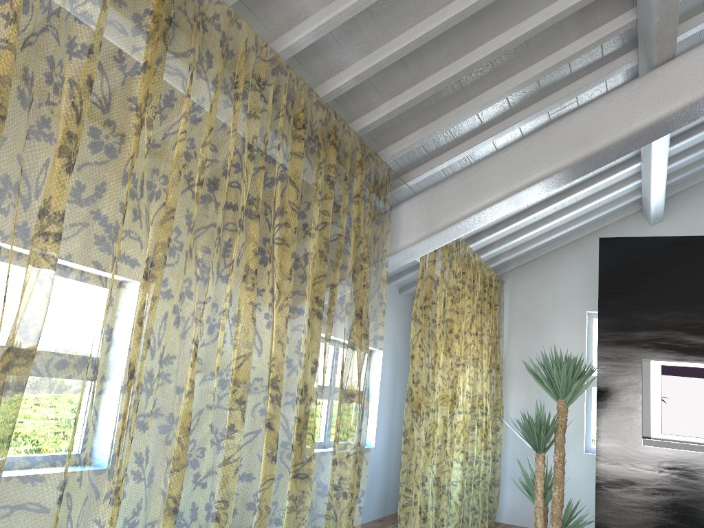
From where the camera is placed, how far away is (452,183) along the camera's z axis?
3929mm

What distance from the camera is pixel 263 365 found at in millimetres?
7324

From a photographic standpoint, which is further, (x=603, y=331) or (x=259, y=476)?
(x=259, y=476)

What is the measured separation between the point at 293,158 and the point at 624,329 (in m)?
8.24

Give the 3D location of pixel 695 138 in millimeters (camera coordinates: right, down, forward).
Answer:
(3032, -1108, 5383)

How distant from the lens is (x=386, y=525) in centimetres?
565

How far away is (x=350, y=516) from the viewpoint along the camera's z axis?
10263 millimetres

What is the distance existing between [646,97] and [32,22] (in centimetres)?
452

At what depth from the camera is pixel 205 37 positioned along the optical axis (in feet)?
23.9

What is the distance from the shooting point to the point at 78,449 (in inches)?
201

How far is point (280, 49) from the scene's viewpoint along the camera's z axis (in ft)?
9.14

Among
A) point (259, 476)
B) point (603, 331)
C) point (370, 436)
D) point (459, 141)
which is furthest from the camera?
point (370, 436)

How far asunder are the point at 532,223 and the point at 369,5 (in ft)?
12.3

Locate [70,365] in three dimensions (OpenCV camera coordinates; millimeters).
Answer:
(-3005, 1083, 6508)

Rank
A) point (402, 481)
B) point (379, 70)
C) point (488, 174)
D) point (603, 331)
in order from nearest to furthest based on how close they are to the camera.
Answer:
point (379, 70), point (488, 174), point (603, 331), point (402, 481)

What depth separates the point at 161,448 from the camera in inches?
259

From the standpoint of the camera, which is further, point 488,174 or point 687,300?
point 687,300

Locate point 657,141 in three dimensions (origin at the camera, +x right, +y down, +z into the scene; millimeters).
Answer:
(2269, -911, 4527)

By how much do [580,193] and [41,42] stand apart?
5164mm

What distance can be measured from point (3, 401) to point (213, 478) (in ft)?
33.2

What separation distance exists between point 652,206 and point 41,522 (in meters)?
6.61

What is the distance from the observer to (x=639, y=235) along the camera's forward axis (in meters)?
6.45

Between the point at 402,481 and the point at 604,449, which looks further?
the point at 402,481
